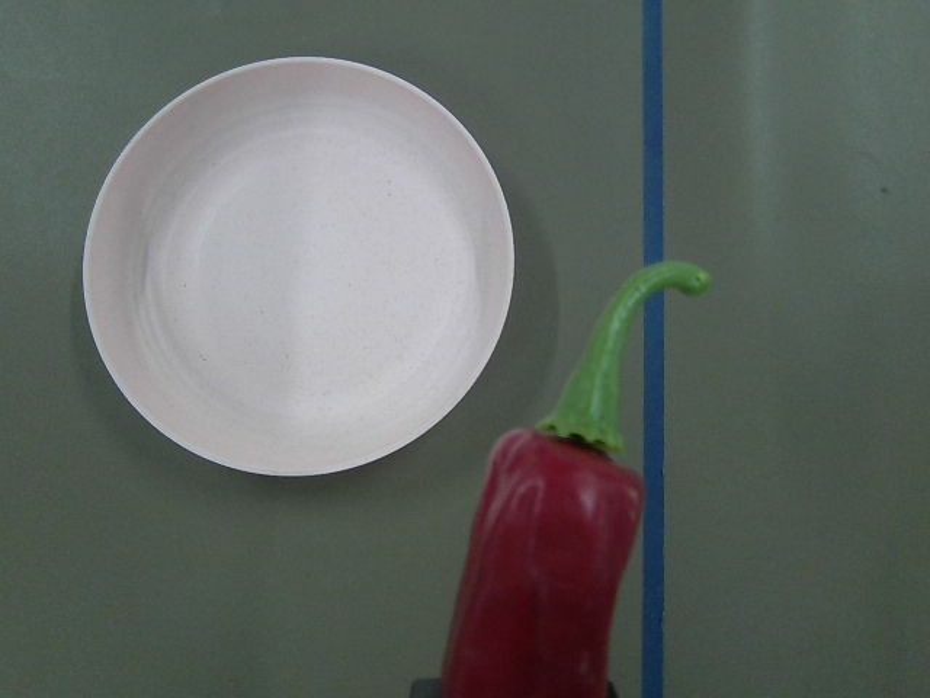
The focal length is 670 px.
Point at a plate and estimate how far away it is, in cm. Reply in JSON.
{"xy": [298, 247], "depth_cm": 33.9}
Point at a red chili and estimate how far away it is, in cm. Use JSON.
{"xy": [557, 519], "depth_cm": 11.9}
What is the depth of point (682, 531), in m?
0.323
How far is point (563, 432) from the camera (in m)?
0.134
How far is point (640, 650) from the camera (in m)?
0.316
